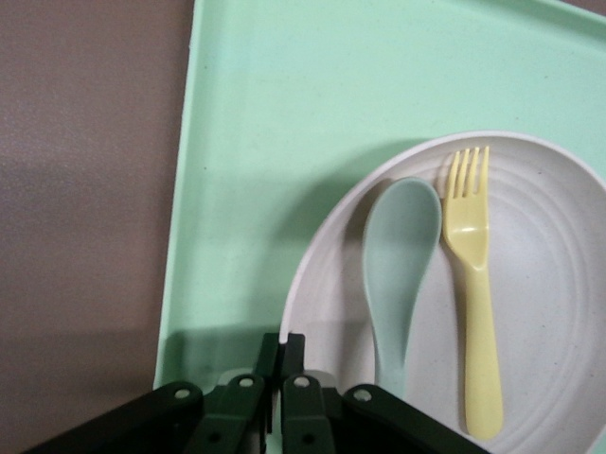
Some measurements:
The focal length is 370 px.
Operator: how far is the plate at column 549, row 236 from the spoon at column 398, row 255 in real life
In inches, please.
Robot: About 3.6 inches
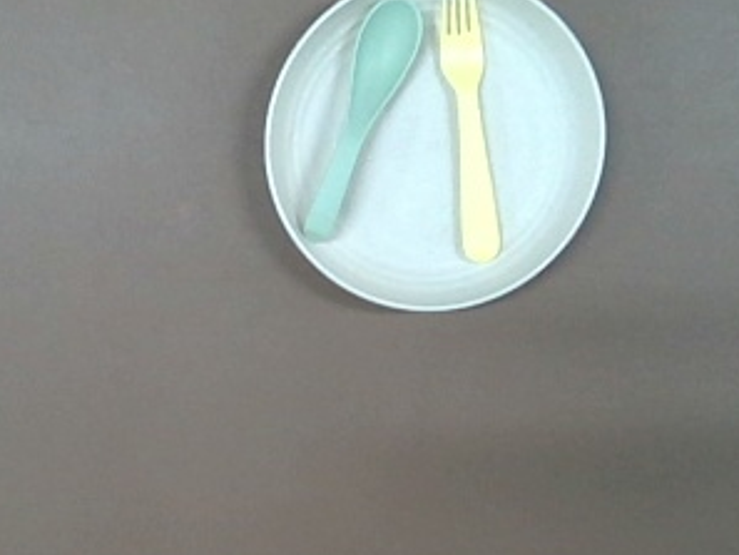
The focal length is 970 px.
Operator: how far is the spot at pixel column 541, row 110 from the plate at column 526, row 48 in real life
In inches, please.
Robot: About 1.5 inches
